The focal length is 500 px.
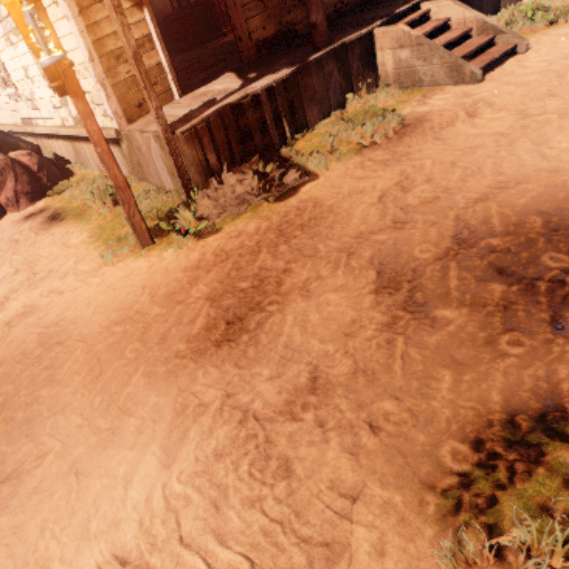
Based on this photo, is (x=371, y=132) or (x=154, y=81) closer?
(x=371, y=132)

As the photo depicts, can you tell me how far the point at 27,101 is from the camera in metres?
11.6

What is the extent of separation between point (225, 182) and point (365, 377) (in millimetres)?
3858

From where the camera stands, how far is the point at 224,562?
257cm

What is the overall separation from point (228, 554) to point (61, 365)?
9.57ft

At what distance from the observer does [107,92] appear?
314 inches

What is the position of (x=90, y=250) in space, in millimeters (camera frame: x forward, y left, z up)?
(7043, 2854, 486)

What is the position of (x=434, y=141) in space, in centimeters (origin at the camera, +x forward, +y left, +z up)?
(662, -178, 170)

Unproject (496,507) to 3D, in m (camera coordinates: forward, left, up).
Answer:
(2.55, -1.05, -1.13)

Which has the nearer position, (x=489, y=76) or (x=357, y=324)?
(x=357, y=324)

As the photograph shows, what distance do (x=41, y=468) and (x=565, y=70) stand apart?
7868 millimetres

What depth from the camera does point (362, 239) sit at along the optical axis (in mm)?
5147

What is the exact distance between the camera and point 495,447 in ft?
9.27

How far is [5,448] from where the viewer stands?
381 centimetres

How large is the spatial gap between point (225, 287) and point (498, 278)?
8.02 ft

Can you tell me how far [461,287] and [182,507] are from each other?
2681mm

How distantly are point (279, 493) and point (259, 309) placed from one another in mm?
2015

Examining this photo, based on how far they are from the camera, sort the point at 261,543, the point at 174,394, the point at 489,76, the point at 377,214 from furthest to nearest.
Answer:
the point at 489,76 > the point at 377,214 > the point at 174,394 > the point at 261,543

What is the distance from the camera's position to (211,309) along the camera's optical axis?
15.7 ft

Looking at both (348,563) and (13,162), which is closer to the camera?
(348,563)

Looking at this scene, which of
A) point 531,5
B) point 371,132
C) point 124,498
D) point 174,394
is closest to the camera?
point 124,498

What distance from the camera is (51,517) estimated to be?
3.09 m

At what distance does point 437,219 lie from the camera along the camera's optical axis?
507cm
